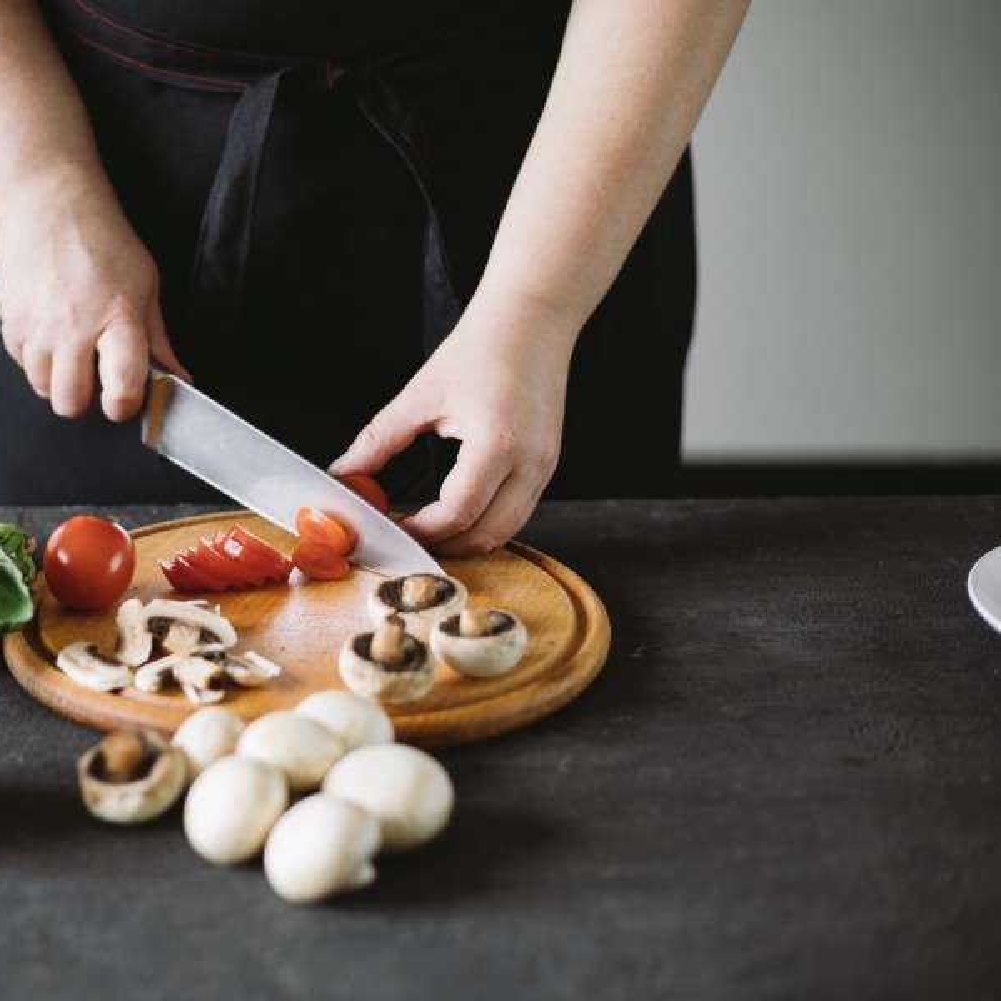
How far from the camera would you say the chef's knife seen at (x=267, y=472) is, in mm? 1126
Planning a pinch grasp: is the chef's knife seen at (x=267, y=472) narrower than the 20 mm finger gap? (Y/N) N
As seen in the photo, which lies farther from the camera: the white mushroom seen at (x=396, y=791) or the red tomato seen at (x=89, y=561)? red tomato
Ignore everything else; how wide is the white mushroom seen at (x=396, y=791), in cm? 4.8
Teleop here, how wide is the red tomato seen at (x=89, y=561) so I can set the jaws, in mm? 45
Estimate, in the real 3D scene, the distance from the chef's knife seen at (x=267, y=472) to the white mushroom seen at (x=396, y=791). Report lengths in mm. 349
